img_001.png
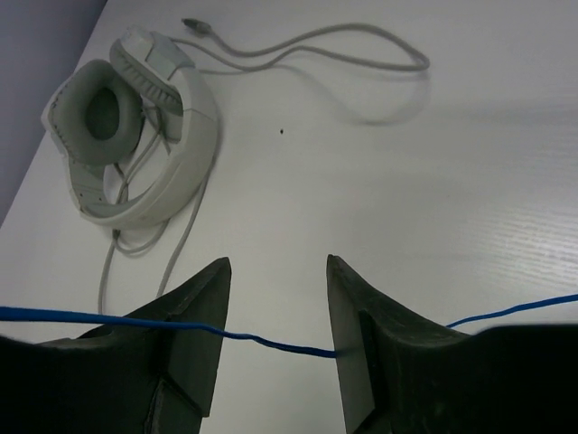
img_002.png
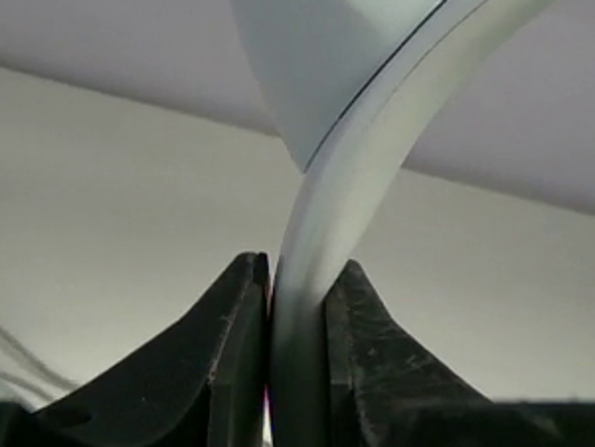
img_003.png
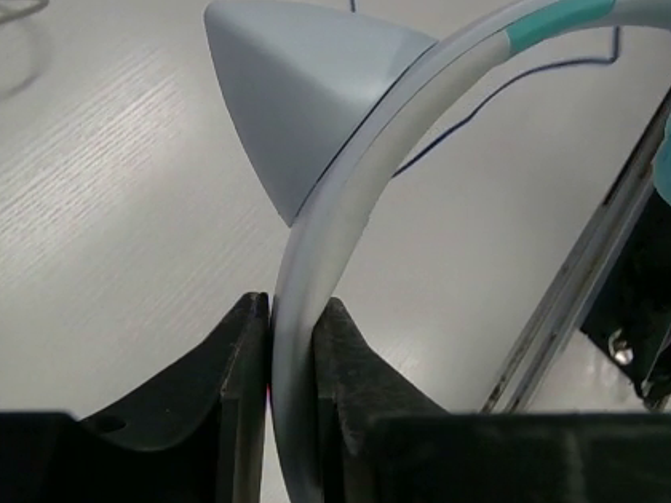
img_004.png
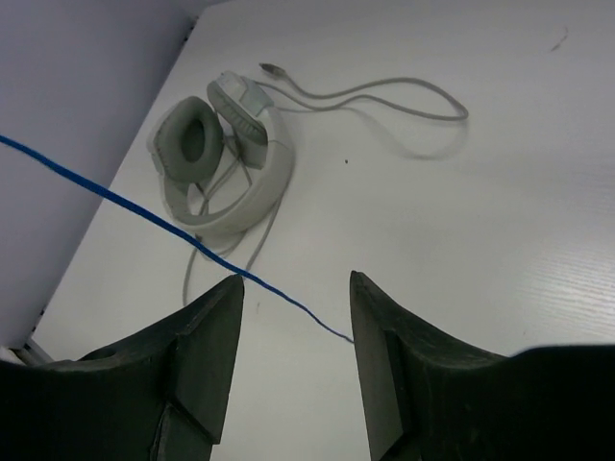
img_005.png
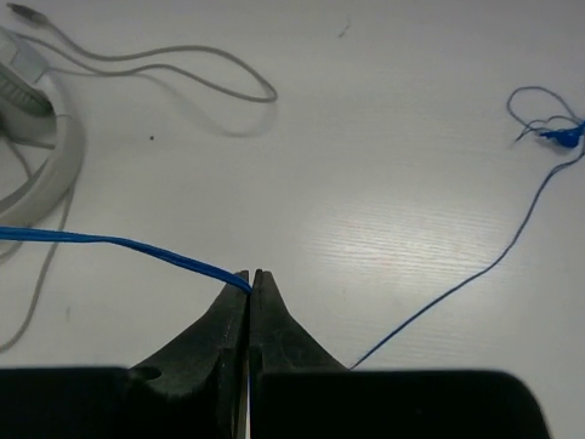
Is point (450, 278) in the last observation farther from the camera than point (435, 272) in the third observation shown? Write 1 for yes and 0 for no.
0

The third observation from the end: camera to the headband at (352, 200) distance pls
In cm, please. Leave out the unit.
11.9

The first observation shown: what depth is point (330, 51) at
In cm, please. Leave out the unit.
32.7

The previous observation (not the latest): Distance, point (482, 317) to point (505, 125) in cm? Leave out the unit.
17.8

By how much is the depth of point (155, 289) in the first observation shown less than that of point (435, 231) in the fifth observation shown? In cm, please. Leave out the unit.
8.9

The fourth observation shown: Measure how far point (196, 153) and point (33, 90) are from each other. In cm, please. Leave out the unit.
35.2

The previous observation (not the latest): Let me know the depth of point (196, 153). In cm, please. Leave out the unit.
51.7

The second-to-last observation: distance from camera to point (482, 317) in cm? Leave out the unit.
29.4

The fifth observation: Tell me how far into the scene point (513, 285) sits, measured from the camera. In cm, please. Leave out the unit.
41.1

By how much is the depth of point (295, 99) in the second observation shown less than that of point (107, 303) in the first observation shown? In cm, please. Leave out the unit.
23.7

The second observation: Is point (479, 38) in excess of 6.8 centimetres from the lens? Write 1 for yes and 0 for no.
1

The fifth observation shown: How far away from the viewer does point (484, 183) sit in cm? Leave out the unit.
44.1

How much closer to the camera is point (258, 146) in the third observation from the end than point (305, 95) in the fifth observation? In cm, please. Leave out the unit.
34.6

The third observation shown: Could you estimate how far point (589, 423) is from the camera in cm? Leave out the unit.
3.4

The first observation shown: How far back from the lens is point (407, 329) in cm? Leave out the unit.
7.4

